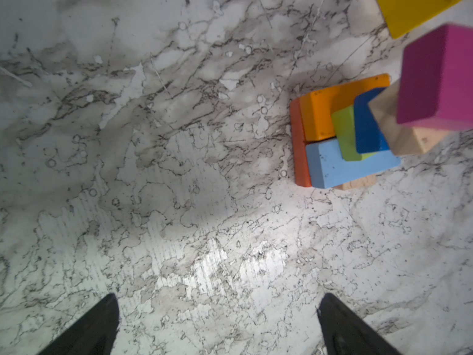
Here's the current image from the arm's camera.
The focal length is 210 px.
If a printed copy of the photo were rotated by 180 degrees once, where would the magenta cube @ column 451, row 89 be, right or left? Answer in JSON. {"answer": "left"}
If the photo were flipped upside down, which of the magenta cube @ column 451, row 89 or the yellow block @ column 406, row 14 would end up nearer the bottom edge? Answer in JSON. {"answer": "the yellow block"}
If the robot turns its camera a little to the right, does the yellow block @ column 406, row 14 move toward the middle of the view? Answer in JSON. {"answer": "yes"}
